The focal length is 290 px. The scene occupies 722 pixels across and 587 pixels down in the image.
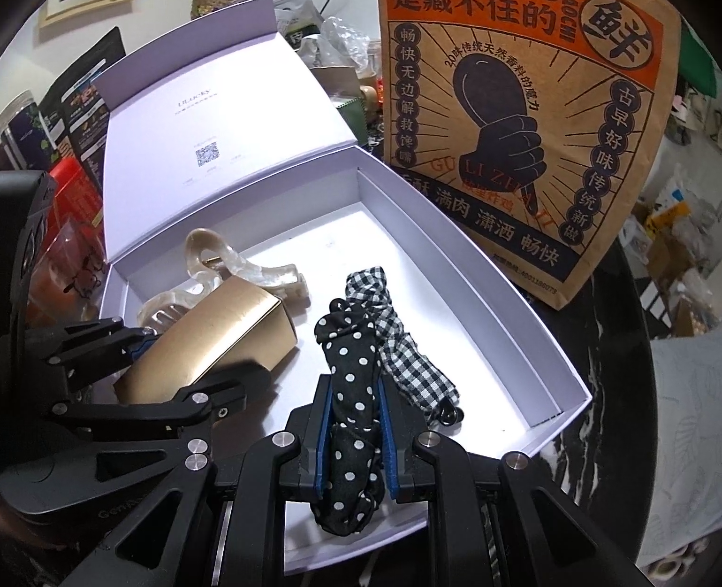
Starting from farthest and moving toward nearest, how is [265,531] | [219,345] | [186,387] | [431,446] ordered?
[219,345] → [186,387] → [431,446] → [265,531]

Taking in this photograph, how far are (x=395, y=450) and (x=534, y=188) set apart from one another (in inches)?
5.50

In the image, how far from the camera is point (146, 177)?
17.9cm

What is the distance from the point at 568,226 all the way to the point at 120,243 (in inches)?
12.05

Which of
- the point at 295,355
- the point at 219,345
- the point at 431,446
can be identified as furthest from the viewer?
the point at 295,355

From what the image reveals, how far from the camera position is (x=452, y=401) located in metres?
0.118

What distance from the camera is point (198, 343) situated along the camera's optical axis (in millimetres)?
121

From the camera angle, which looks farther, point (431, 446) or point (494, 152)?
point (494, 152)

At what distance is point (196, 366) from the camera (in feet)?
0.371

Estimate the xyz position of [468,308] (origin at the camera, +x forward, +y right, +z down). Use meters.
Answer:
(0.150, 0.059, 0.008)

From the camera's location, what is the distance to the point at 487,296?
0.131 m

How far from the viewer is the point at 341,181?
0.719ft

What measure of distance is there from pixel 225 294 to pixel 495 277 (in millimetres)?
136

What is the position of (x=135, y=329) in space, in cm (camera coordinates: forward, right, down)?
(12.7, -12.9, 1.9)

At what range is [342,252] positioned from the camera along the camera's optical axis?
0.210m

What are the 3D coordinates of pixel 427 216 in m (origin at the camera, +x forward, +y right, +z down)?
(0.157, 0.038, -0.044)

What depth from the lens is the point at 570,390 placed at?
3.48 inches

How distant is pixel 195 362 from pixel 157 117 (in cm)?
24.8

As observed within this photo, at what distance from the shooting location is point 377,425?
0.298ft

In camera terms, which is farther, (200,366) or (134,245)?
(134,245)

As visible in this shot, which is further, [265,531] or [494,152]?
[494,152]

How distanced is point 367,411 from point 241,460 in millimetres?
45

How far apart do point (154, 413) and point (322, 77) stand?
0.305 metres
